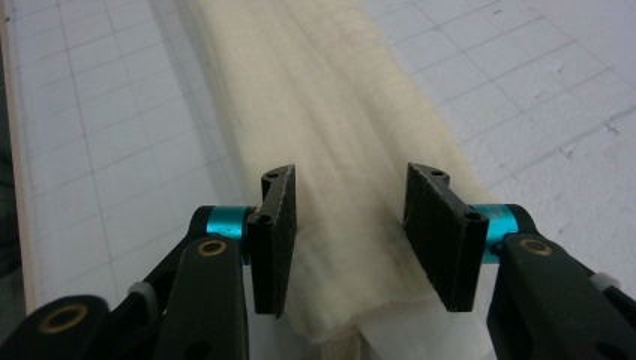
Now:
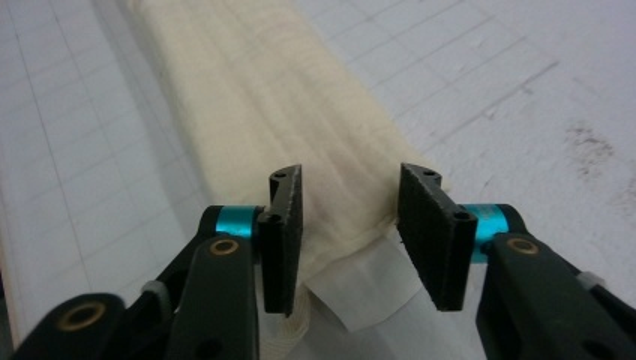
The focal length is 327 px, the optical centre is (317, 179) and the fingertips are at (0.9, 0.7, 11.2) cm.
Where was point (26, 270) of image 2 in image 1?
[50, 263]
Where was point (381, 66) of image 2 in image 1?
[448, 82]
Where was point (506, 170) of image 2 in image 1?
[584, 218]
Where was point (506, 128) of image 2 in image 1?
[586, 169]
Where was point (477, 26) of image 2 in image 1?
[557, 49]
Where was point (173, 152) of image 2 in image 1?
[215, 151]
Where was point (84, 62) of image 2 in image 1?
[127, 39]
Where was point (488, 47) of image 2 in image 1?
[568, 74]
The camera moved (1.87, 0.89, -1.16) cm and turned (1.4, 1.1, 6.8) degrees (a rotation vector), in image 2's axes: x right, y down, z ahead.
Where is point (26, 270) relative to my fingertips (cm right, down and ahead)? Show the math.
Match in image 1: (50, 263)
Lens distortion: small
Corrected for the turn = (50, 263) rotated by (-1.4, -1.1, -6.8) degrees = (50, 305)
Shift in y = 305 - 270 = 35 px
Pixels from centre = 305 - 179 = 126 px
Depth = (focal length * move down - pixels from centre * move ahead) / shift = (327 * 0.89 - 126 * (-1.16)) / 35 = (291.03 - (-146.16)) / 35 = 437.19 / 35 = 12.5 cm
Right of the camera = (x - centre x) * depth / focal length = (26 - 317) * 12.5 / 327 = -11.1 cm
Down from the camera = (y - centre y) * depth / focal length = (270 - 179) * 12.5 / 327 = 3.5 cm
Offset = (right, down, depth) - fingertips = (-11.1, 3.5, 12.5) - (0.9, 0.7, 11.2) = (-12.0, 2.8, 1.3) cm
Between the fingers? no
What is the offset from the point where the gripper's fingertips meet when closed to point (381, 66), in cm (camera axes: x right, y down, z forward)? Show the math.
Match in image 1: (448, 82)
Lens distortion: small
Corrected for the turn = (448, 82) rotated by (-1.4, -1.1, -6.8) degrees = (428, 77)
Shift in x = 428 - 381 = 47 px
Pixels from centre = 428 - 317 = 111 px
Depth = (focal length * move right - pixels from centre * move ahead) / shift = (327 * 1.87 - 111 * (-1.16)) / 47 = (611.49 - (-128.76)) / 47 = 740.25 / 47 = 15.8 cm
Right of the camera = (x - centre x) * depth / focal length = (381 - 317) * 15.8 / 327 = 3.1 cm
Down from the camera = (y - centre y) * depth / focal length = (66 - 179) * 15.8 / 327 = -5.5 cm
Offset = (right, down, depth) - fingertips = (3.1, -5.5, 15.8) - (0.9, 0.7, 11.2) = (2.2, -6.2, 4.6) cm
Between the fingers? no
